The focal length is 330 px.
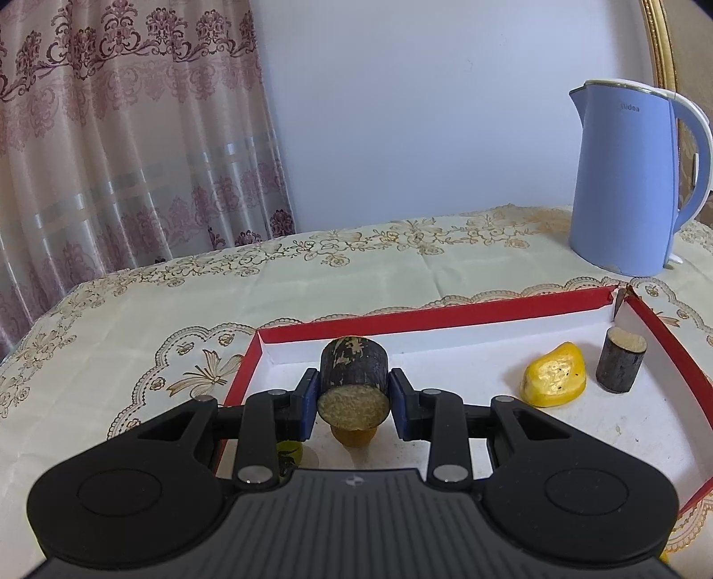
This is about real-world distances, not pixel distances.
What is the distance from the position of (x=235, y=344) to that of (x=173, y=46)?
99.5 centimetres

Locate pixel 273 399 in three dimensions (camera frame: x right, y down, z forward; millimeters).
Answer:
(-25, 32, 97)

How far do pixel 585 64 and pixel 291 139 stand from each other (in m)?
1.040

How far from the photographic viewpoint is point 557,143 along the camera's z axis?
2.670ft

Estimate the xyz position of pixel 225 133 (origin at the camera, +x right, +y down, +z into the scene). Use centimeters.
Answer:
(-43.0, -54.5, 96.4)

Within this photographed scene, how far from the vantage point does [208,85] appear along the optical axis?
84.8 centimetres

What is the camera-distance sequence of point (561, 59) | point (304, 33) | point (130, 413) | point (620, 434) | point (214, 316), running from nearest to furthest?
point (620, 434)
point (130, 413)
point (214, 316)
point (561, 59)
point (304, 33)

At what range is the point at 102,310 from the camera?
15.82 inches

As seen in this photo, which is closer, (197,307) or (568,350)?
(568,350)

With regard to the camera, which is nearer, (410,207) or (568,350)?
(568,350)

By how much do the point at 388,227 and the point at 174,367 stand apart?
1.172ft

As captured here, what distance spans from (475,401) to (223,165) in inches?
42.20

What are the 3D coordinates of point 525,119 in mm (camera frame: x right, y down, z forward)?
(517, -536, 810)

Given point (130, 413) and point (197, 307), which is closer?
point (130, 413)

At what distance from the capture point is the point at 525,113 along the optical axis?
2.626 ft

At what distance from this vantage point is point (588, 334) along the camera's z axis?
226 mm

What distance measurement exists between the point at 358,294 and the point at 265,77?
3.496ft

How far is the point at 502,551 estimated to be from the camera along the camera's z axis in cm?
3.9

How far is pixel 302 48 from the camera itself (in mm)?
891

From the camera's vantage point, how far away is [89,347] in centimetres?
32.1

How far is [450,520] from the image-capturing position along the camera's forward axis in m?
0.048

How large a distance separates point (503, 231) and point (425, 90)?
2.265ft

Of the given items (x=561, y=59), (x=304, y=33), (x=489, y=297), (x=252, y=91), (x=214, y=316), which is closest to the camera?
(x=489, y=297)
